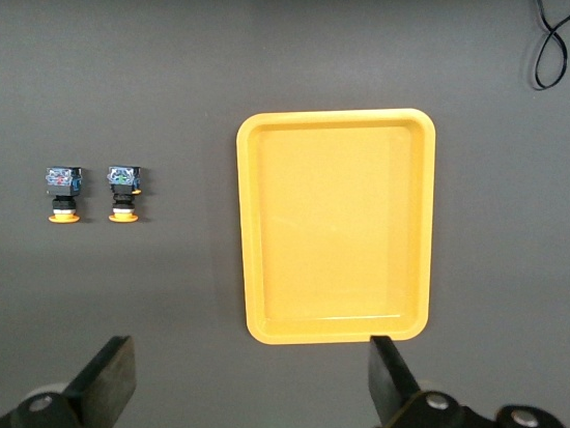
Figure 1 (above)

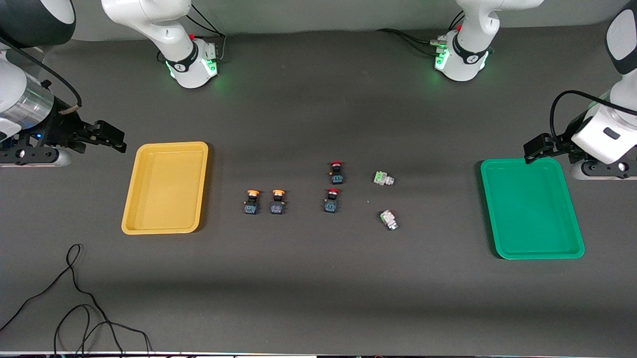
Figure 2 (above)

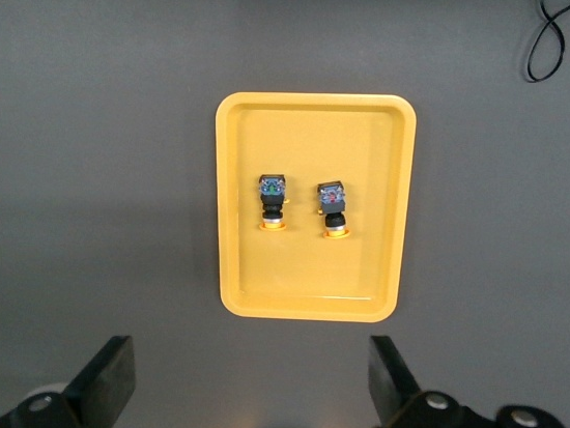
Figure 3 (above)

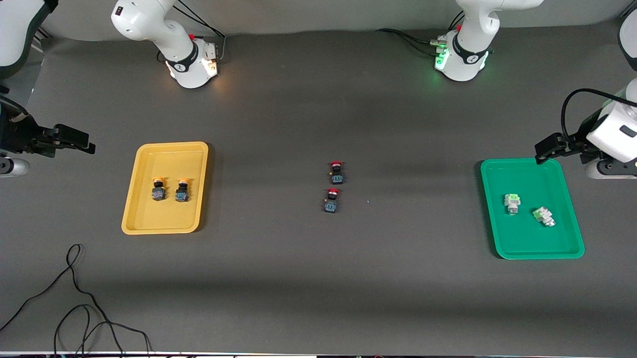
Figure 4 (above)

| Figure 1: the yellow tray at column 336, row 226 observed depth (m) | 0.590 |
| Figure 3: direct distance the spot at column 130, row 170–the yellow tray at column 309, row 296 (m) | 0.337 |
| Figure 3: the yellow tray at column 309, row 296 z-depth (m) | 0.637 |
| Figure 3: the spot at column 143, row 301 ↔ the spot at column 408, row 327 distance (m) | 0.432 |
